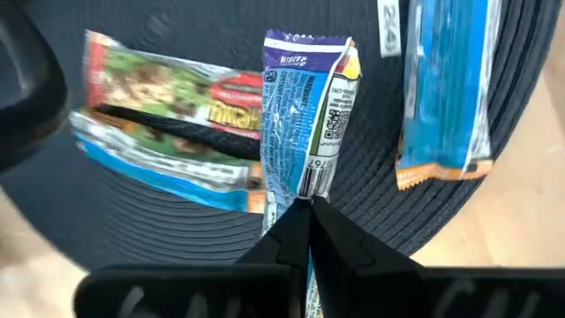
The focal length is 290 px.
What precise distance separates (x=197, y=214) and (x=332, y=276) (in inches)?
4.84

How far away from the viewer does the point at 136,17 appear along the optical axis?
16.0 cm

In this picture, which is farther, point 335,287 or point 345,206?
point 345,206

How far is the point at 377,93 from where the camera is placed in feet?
0.46

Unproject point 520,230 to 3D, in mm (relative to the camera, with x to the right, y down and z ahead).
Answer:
(115, 33, 137)

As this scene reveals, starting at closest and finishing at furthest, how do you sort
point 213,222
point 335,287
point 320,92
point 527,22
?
point 335,287 < point 320,92 < point 527,22 < point 213,222

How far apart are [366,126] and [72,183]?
199 mm

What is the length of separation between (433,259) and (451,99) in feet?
0.28

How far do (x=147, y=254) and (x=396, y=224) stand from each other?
16.2cm

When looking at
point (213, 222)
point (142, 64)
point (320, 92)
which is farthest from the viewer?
point (213, 222)

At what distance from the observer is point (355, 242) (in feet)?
0.23

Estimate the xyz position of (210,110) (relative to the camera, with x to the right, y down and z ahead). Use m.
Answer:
(-0.038, -0.026, 0.148)

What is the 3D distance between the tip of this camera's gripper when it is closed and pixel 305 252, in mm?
44

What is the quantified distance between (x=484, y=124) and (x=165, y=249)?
193mm

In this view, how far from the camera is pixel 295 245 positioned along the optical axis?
6.8 centimetres

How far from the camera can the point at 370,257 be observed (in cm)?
6.2

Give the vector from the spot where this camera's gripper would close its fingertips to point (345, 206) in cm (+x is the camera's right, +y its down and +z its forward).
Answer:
(2.3, 0.5, 4.5)

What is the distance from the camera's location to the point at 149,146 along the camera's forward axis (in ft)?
0.53

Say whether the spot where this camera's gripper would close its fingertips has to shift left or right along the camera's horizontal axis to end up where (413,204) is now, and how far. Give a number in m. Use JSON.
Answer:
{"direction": "right", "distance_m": 0.056}

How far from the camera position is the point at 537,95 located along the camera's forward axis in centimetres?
12.4

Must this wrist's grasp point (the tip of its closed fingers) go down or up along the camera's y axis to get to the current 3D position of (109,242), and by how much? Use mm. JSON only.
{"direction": "down", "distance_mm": 38}

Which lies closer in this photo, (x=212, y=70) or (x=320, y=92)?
(x=320, y=92)

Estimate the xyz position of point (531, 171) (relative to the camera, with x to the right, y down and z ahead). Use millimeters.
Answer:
(115, 5, 131)

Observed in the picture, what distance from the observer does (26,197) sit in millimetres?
212

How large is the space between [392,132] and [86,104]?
7.16 inches

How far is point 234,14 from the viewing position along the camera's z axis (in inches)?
5.80
